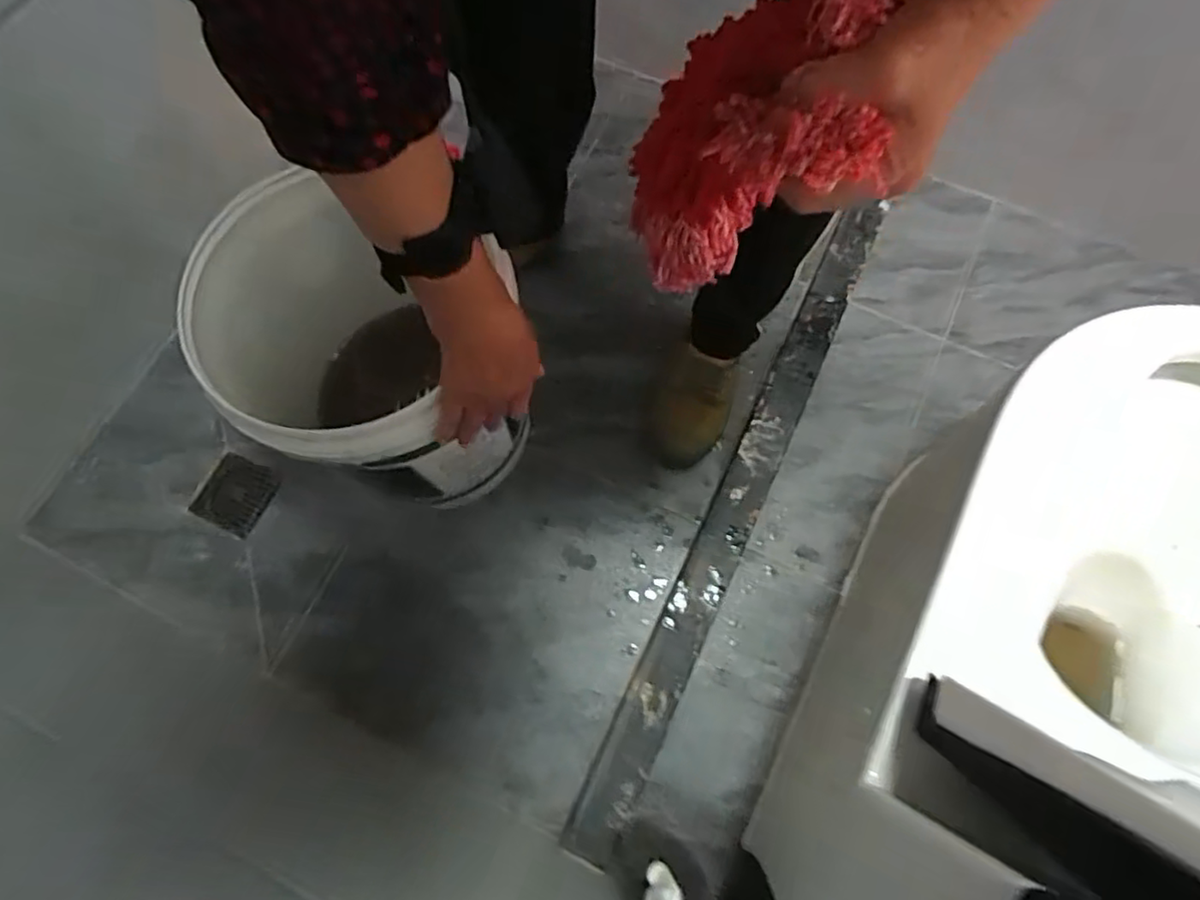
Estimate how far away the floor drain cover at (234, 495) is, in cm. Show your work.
Endpoints: (256, 463), (215, 526)
Physical size ≈ 10.3 cm
Apparent size = √((256 - 215)² + (526 - 463)²) = 75 px
Focal length ≈ 630 px
Depth = focal length × physical size / apparent size = 630 × 10.3 / 75 = 86.5 cm
